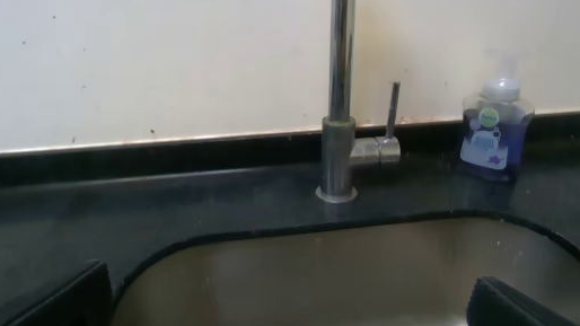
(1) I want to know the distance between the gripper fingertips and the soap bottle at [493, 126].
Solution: 44.7 cm away.
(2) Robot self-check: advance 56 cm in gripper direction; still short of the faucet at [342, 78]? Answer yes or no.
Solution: no
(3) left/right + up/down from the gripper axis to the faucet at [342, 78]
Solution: Aligning the claw with the faucet at [342, 78] in the gripper's own frame takes 5.0 cm to the right and 3.3 cm down.
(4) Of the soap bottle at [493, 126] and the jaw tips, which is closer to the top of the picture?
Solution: The soap bottle at [493, 126] is nearer the top of the picture than the jaw tips.
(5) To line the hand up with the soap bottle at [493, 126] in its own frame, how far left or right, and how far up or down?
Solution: In gripper coordinates, pointing the fingers straight at the soap bottle at [493, 126] calls for a shift of 24.7 cm to the right and 10.5 cm down.
